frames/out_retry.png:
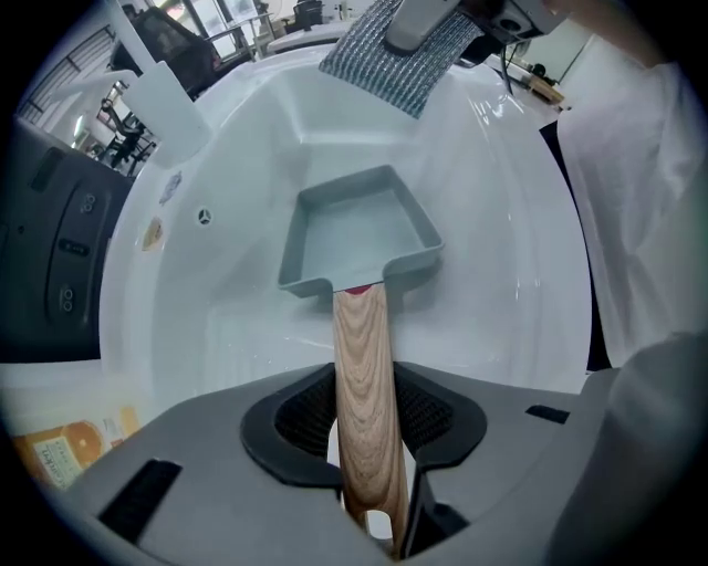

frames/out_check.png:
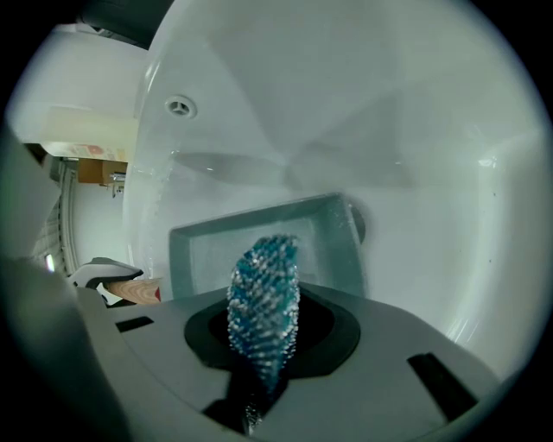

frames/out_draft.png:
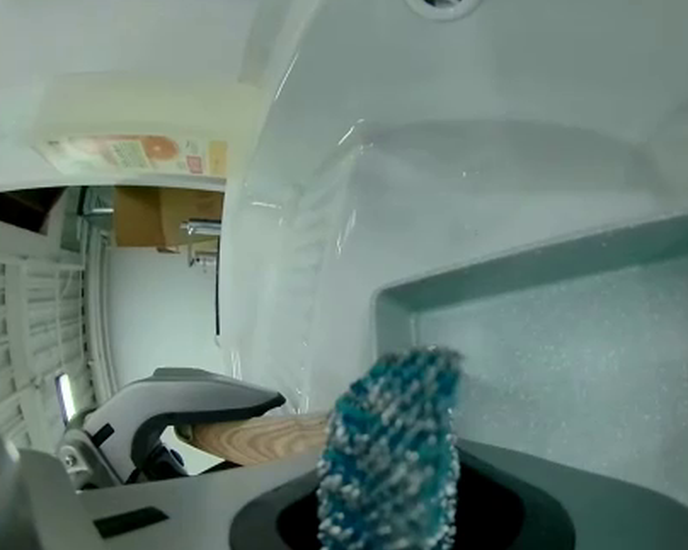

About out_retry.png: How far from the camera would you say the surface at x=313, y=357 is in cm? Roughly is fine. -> 13 cm
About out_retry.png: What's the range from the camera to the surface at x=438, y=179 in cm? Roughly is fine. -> 20 cm
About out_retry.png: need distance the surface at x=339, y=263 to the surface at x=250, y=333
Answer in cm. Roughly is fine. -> 12 cm
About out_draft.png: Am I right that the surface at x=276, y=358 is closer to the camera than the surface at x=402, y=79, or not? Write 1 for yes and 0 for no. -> 0
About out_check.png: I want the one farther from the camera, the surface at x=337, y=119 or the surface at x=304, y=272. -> the surface at x=304, y=272
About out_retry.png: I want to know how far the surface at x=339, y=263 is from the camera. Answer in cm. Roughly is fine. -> 19 cm
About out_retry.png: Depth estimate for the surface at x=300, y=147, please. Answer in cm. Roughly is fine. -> 27 cm
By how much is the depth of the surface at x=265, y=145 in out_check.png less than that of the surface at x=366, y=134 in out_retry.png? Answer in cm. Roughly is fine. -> 14 cm
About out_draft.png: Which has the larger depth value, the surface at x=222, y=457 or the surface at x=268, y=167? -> the surface at x=268, y=167
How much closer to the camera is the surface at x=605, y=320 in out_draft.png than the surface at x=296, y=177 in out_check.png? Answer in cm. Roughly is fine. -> 6 cm
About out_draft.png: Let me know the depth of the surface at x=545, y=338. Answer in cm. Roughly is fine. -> 9 cm
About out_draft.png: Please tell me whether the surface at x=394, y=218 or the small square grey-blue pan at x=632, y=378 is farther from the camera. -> the surface at x=394, y=218
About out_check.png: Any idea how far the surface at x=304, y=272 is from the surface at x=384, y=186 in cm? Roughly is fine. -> 11 cm
